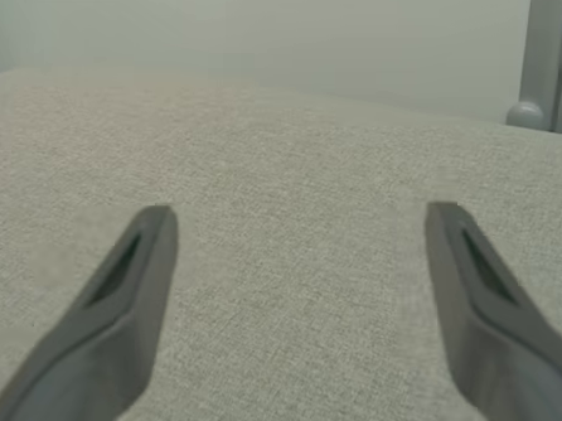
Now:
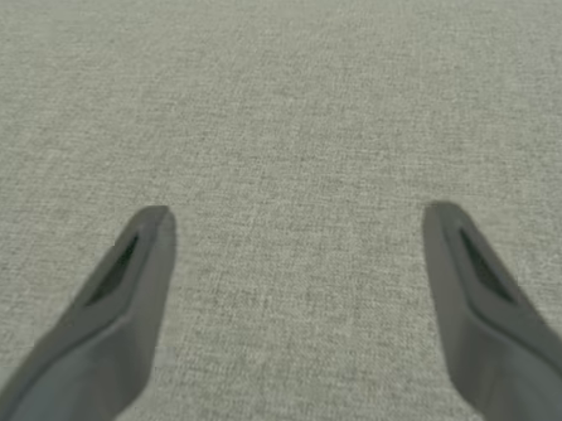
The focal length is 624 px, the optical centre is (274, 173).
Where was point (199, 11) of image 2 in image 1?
out of view
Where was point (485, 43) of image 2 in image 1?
out of view
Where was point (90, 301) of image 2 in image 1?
on the gripper
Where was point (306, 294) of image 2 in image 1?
out of view
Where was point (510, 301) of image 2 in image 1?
on the gripper
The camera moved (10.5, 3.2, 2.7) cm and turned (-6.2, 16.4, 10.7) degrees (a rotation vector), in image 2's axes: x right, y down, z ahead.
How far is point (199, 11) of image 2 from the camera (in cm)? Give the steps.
In image 1: out of view, so can't triangulate
Depth by eye ≈ 34.0 cm
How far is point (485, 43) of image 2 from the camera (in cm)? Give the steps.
In image 1: out of view, so can't triangulate
Depth by eye ≈ 28.7 cm
